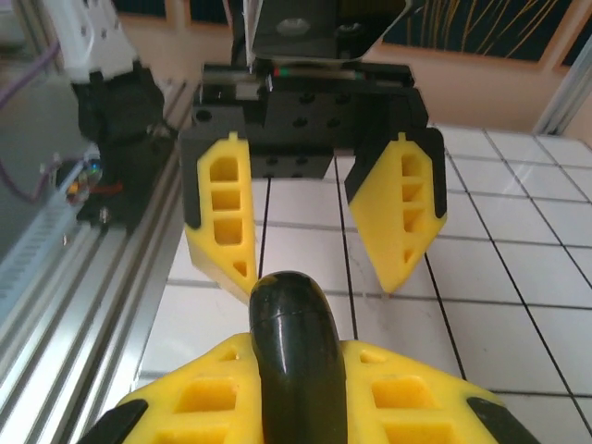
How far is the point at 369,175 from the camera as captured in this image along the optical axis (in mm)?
174

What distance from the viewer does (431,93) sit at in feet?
2.412

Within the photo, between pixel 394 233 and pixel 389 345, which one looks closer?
pixel 394 233

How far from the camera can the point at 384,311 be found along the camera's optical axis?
1.267 ft

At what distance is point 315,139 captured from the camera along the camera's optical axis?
178 mm

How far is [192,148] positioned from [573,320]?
0.456 meters

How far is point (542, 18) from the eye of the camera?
644 millimetres

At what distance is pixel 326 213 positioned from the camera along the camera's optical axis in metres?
0.488

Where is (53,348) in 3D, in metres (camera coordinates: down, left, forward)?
(0.110, 0.218, 0.324)

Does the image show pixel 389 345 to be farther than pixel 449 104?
No

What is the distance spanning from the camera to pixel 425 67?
2.301 ft

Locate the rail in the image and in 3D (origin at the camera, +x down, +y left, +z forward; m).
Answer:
(75,278), at (0.055, 0.230, 0.378)

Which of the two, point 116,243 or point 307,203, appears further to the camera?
point 307,203

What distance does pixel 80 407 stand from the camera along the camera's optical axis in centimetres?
29.3

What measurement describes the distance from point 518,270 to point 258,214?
0.332 meters

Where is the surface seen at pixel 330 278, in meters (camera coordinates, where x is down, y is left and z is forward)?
(0.059, -0.039, 0.411)

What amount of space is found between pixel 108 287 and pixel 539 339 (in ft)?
1.486

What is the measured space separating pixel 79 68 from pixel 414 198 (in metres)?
0.372
